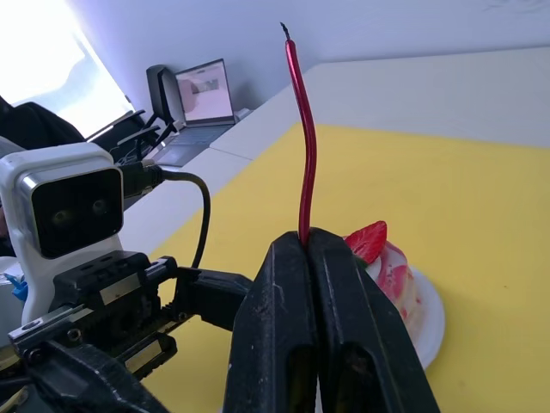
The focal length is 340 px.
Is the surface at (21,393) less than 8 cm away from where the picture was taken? No.
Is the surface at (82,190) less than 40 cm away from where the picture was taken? Yes.
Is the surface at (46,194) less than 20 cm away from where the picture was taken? Yes.
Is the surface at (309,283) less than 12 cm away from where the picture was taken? Yes.
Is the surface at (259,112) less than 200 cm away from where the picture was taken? Yes.
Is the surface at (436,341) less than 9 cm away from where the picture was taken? No.
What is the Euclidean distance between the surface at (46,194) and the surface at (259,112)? Approx. 69.7 cm.
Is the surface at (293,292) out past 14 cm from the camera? No.
